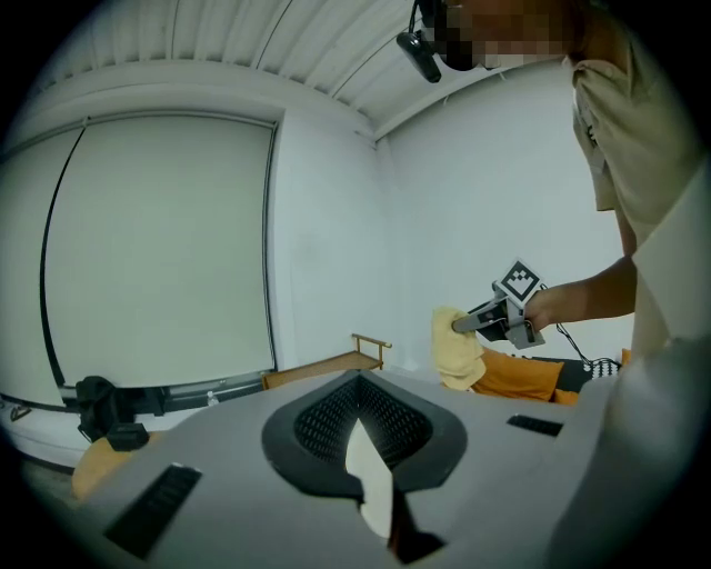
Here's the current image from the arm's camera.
| real distance the surface at [226, 397] to the surface at [353, 181] | 1.93m |
| foreground pick, the surface at [226, 397] vs the surface at [434, 229] | the surface at [226, 397] |
| the surface at [423, 333] distance from viewpoint | 1.36m |
